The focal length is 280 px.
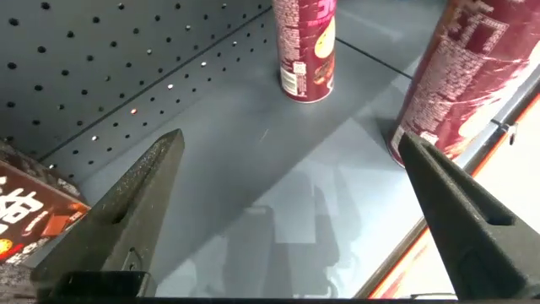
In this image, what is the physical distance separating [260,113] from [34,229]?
251 mm

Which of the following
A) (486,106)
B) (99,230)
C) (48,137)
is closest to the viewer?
(99,230)

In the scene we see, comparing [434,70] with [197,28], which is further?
[197,28]

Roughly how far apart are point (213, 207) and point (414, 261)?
0.618ft

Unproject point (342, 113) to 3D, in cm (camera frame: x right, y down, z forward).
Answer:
(8.5, -4.8, 32.4)

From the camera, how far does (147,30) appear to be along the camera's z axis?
0.268 metres

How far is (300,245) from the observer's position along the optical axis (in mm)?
249

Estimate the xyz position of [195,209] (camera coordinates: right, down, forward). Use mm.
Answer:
(-75, 54, 277)

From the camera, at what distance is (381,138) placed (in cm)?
30.1

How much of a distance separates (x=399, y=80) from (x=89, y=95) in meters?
0.346

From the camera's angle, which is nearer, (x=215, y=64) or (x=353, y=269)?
(x=353, y=269)

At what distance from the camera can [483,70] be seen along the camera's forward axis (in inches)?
6.61

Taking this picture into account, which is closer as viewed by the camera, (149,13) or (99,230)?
(99,230)

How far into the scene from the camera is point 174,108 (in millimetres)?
339

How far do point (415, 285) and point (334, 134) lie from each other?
0.161m

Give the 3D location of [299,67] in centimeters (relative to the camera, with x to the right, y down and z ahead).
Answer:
(3.2, -9.3, 29.4)

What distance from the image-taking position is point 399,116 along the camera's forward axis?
0.260 meters

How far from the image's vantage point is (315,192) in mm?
275

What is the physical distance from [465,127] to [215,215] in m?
0.226

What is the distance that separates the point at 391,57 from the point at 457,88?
20.7 centimetres

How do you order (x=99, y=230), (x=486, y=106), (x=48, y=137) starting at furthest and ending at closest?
(x=48, y=137) → (x=486, y=106) → (x=99, y=230)

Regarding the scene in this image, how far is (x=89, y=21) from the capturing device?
231 mm

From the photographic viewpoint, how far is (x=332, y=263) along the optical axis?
23.8cm
